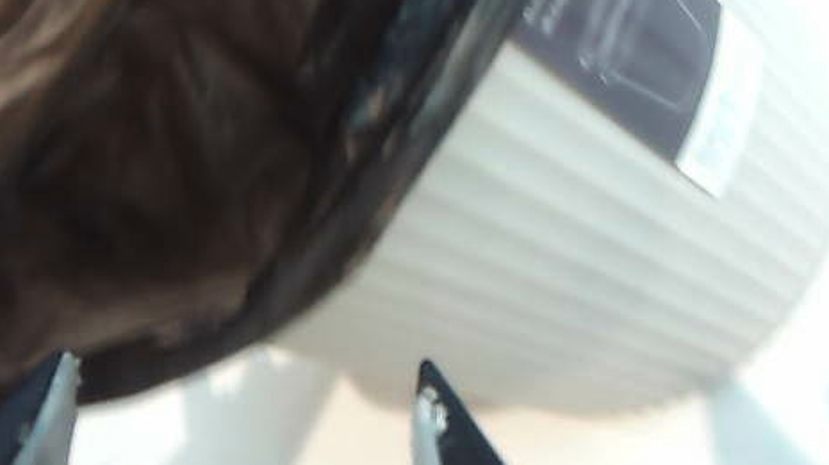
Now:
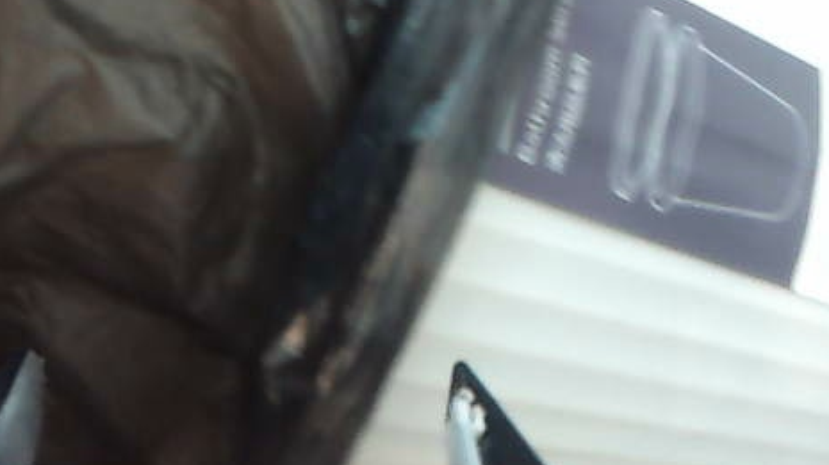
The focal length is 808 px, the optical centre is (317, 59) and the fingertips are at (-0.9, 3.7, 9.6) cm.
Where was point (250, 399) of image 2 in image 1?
[322, 158]
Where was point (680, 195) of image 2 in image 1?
[620, 73]
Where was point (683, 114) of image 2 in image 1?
[634, 14]
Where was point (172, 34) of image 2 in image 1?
out of view
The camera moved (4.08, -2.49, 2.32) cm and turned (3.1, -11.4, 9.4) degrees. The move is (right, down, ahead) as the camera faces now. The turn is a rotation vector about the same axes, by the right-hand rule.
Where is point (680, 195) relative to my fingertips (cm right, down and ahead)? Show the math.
Same point in image 1: (620, 73)
Lens distortion: small
Corrected for the turn = (620, 73) rotated by (-3.1, 11.4, -9.4) degrees = (822, 51)
Disparity in y = 51 - 195 = -144 px
Pixels from centre = 51 - 59 = -8 px
Depth = (focal length × move down - pixels from centre × move ahead) / disparity = (808 × (-2.49) - (-8) × 2.32) / (-144) = (-2011.92 - (-18.56)) / (-144) = -1993.36 / (-144) = 13.8 cm
Right of the camera = (x - centre x) × depth / focal length = (680 - 317) × 13.8 / 808 = 6.2 cm
Down from the camera = (y - centre y) × depth / focal length = (195 - 59) × 13.8 / 808 = 2.3 cm
From the fingertips = (right, down, depth) - fingertips = (6.2, 2.3, 13.8) - (-0.9, 3.7, 9.6) = (7.1, -1.4, 4.2) cm
Would closing now pinch that exact spot? no
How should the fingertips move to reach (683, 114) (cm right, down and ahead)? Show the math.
Same point in image 1: (634, 14)
Lens distortion: small
Corrected for the turn = (634, 14) rotated by (-3.1, 11.4, -9.4) degrees = (826, -15)
Disparity in x = 826 - 683 = 143 px
Pixels from centre = 826 - 317 = 509 px
Depth = (focal length × move right - pixels from centre × move ahead) / disparity = (808 × 4.08 - 509 × 2.32) / 143 = (3296.64 - 1180.88) / 143 = 2115.76 / 143 = 14.8 cm
Right of the camera = (x - centre x) × depth / focal length = (683 - 317) × 14.8 / 808 = 6.7 cm
Down from the camera = (y - centre y) × depth / focal length = (114 - 59) × 14.8 / 808 = 1.0 cm
From the fingertips = (right, down, depth) - fingertips = (6.7, 1.0, 14.8) - (-0.9, 3.7, 9.6) = (7.6, -2.7, 5.2) cm
Would closing now pinch that exact spot? no
